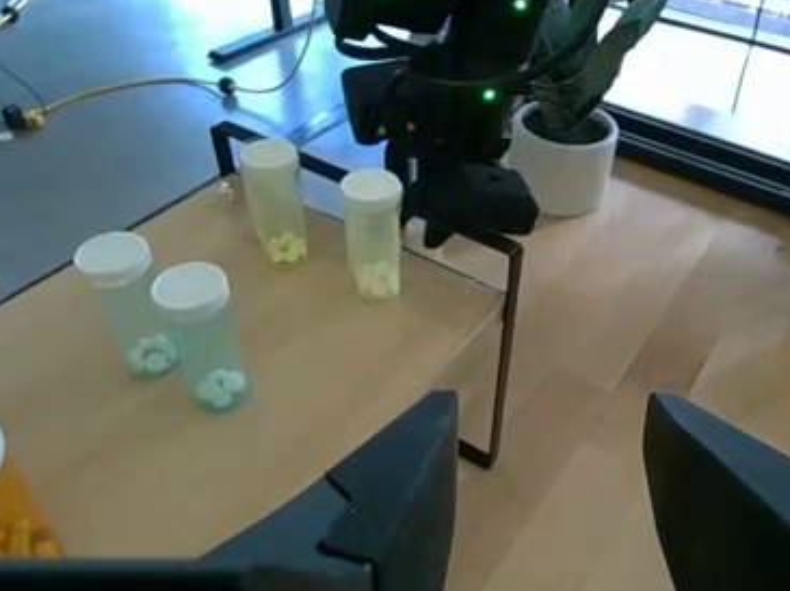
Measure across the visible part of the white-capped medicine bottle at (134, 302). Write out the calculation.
True size ~ 6.6 cm
Opposite edges: (100, 233), (168, 369)
Apparent size = sqrt((168 - 100)**2 + (369 - 233)**2) = 152 px
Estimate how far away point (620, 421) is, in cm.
49.9
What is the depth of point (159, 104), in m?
2.594
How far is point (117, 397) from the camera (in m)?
0.298
